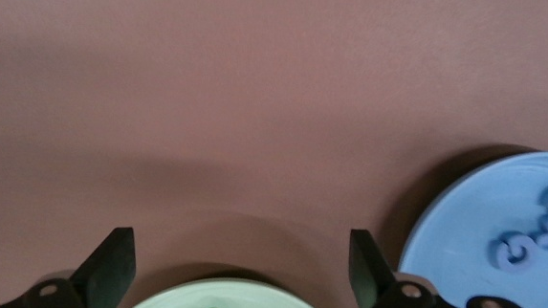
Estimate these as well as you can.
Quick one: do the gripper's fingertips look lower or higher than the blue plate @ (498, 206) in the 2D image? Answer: lower
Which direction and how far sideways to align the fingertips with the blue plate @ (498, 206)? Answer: 18.2 centimetres right
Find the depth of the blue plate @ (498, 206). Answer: ~27.0 centimetres
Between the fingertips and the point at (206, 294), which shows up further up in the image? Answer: the fingertips
